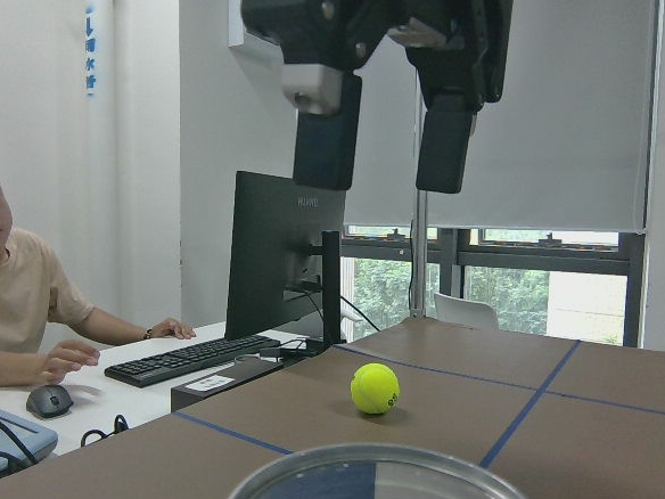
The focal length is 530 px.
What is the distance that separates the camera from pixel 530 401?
2.560 ft

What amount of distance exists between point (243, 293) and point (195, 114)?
155.6 cm

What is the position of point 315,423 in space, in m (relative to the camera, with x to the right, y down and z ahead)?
(-0.022, 0.228, 0.688)

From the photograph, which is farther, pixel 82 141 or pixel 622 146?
pixel 82 141

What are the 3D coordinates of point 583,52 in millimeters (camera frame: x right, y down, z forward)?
(1064, -833, 2246)

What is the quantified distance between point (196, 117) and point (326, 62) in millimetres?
2310

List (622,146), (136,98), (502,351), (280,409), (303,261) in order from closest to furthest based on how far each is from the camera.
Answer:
(280,409) → (502,351) → (303,261) → (622,146) → (136,98)

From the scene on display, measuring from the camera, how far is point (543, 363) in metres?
0.97

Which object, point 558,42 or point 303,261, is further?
point 558,42

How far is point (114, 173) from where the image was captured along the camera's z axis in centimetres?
241.2

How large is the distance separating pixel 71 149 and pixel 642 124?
2497mm

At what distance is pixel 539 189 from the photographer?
7.769 ft

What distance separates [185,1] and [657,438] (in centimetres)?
229.6

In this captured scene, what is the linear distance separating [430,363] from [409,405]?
8.43 inches

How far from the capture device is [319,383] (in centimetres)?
84.6

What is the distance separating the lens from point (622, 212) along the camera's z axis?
2206mm

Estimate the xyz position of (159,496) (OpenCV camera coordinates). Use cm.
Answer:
(-16.7, 23.9, 50.9)

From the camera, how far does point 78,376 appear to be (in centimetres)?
117.6

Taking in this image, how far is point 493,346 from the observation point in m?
1.08

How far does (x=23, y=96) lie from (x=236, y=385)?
206.3 cm

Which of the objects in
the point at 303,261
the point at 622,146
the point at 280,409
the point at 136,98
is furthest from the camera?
the point at 136,98

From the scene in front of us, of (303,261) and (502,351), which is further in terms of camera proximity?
(303,261)

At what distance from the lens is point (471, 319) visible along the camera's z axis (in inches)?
78.56
